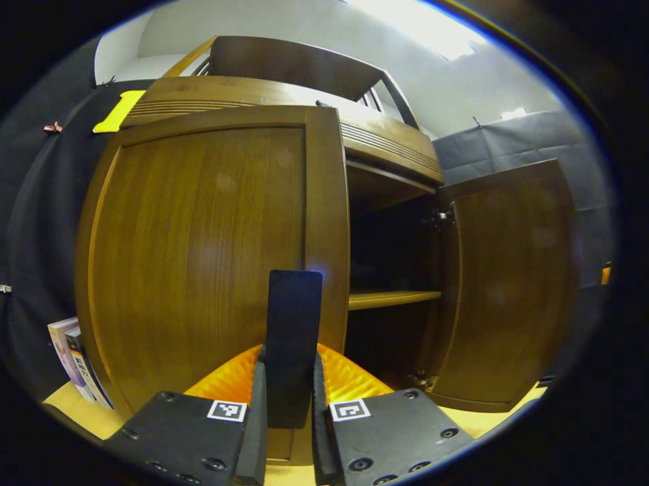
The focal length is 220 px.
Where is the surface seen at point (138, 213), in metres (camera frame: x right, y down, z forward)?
(-0.161, -0.031, 0.137)

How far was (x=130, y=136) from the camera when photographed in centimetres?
13.7

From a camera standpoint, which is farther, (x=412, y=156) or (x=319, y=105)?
(x=412, y=156)

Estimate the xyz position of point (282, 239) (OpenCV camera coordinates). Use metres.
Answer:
(-0.031, -0.003, 0.155)

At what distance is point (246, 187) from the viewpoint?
0.511 ft

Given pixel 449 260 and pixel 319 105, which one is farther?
pixel 449 260

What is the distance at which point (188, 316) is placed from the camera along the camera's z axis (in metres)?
0.13

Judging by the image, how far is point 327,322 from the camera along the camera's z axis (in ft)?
0.49

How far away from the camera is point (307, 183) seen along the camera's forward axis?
16.4 cm

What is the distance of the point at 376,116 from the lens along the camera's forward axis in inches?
13.36

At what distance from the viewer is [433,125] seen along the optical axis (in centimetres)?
227.8

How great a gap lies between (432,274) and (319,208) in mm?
344

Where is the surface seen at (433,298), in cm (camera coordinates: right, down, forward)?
(20.7, 11.4, 35.7)

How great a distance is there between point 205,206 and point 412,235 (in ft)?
1.40

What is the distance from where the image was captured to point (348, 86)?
61.4 cm

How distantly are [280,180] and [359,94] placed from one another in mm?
807

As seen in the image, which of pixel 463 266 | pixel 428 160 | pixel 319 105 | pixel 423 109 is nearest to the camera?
pixel 319 105

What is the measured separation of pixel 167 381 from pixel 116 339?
7.0cm

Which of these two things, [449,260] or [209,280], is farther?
[449,260]

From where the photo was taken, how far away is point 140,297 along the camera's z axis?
5.03 inches

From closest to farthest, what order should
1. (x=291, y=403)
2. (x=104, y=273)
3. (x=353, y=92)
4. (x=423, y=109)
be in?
(x=291, y=403), (x=104, y=273), (x=353, y=92), (x=423, y=109)
